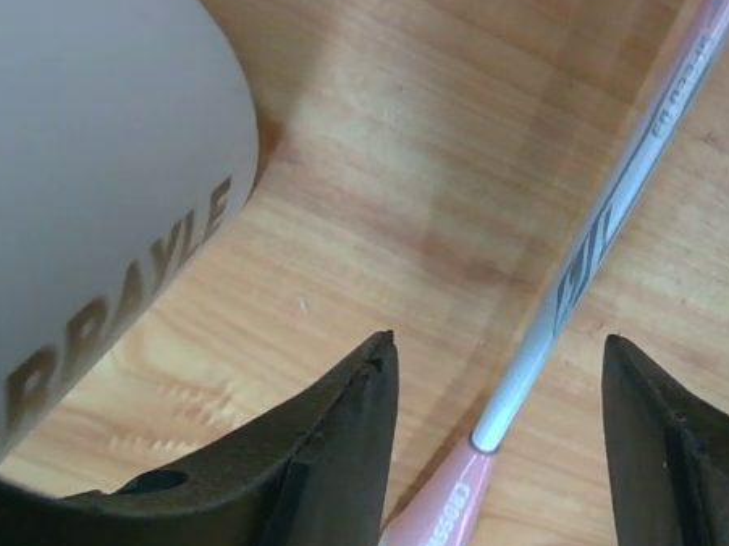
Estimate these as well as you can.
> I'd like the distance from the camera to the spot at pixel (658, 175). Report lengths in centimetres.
13.9
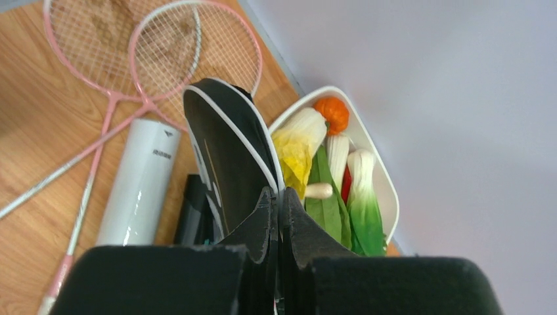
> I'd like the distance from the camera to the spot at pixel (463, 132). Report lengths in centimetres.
48.8
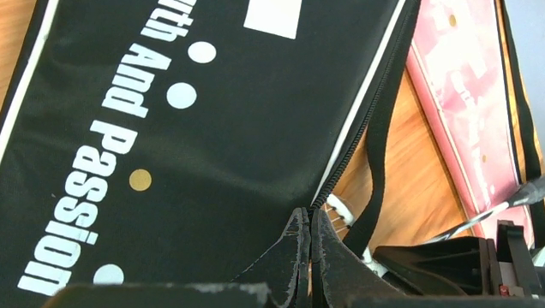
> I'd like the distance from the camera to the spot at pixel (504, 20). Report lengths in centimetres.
42.7
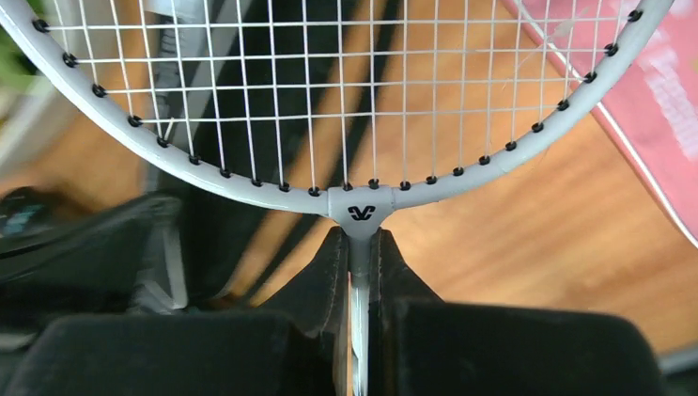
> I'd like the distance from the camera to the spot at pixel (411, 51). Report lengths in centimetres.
26.9
